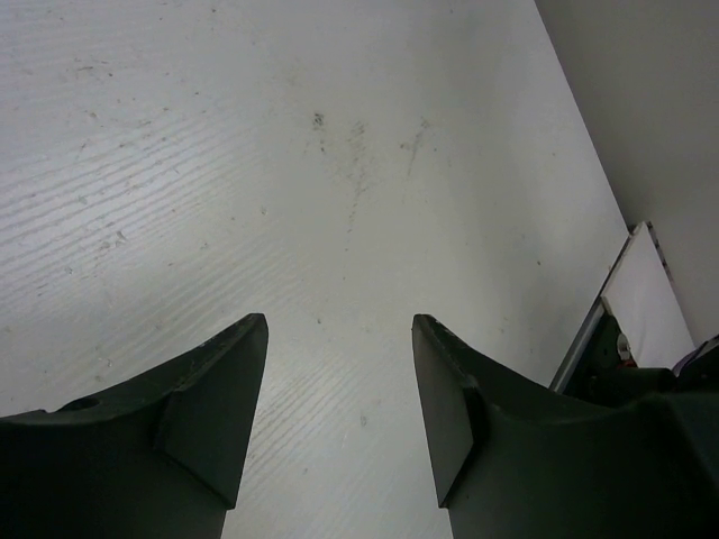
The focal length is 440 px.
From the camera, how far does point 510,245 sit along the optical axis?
1.200 ft

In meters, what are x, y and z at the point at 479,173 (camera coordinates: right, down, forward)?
(0.103, -0.083, 0.353)

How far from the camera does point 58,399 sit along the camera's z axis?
15.7cm

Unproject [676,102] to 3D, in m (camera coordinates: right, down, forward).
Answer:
(0.368, -0.196, 0.490)

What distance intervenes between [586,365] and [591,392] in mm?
28

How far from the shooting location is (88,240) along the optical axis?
0.560 ft

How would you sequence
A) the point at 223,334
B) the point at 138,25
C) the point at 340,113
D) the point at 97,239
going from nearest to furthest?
the point at 223,334
the point at 97,239
the point at 138,25
the point at 340,113

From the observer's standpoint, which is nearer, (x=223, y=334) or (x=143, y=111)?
(x=223, y=334)

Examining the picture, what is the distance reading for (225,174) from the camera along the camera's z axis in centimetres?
21.3

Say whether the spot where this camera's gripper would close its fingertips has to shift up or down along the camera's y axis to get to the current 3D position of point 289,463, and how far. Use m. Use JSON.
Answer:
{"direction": "down", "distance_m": 0.074}

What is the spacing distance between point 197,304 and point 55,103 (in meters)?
0.097

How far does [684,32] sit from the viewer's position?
0.457 meters

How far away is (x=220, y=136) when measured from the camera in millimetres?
214

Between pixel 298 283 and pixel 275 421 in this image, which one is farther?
pixel 298 283

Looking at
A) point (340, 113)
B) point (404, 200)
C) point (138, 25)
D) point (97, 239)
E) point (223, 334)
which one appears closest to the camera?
point (223, 334)

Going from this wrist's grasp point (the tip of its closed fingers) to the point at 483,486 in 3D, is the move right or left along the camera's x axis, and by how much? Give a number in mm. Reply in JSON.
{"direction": "right", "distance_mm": 27}

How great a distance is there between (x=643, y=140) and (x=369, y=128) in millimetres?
429

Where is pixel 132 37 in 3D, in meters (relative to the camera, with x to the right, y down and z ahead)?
(-0.098, -0.107, 0.194)

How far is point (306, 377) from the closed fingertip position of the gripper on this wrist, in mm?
84

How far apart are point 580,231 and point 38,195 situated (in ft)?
1.515

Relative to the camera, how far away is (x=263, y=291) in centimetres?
21.6

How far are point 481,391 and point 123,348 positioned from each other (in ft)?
0.484

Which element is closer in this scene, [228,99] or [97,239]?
[97,239]

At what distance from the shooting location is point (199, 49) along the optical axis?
8.43 inches

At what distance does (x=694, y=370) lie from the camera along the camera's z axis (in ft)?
1.017

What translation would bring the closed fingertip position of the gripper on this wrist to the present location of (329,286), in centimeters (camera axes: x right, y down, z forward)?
(-0.7, -1.0, 9.2)

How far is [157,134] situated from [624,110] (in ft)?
1.798
